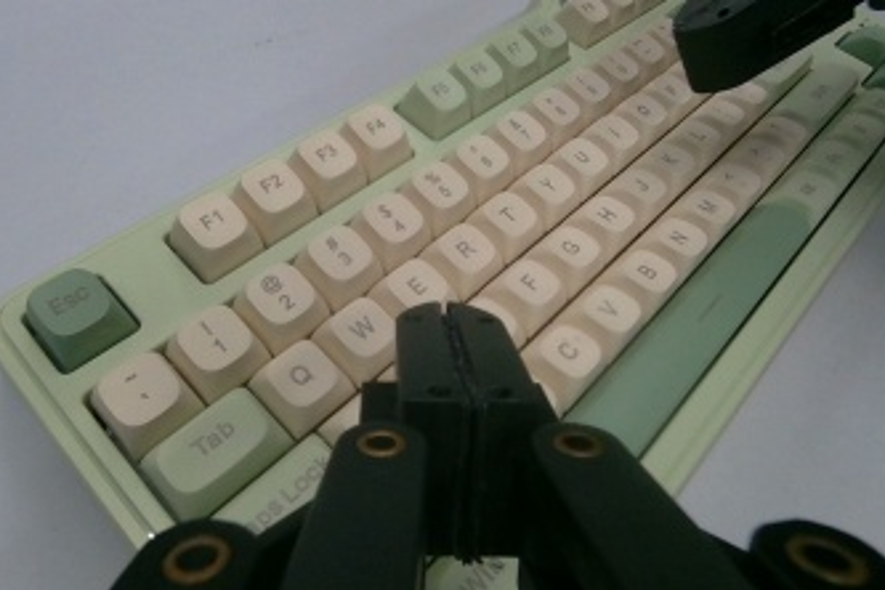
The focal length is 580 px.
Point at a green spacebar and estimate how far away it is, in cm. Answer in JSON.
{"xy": [633, 397], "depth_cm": 13.8}
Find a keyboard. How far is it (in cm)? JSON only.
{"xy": [628, 208], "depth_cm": 17.0}
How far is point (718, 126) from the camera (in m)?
0.197
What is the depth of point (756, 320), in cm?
15.9
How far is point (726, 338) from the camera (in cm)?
15.0
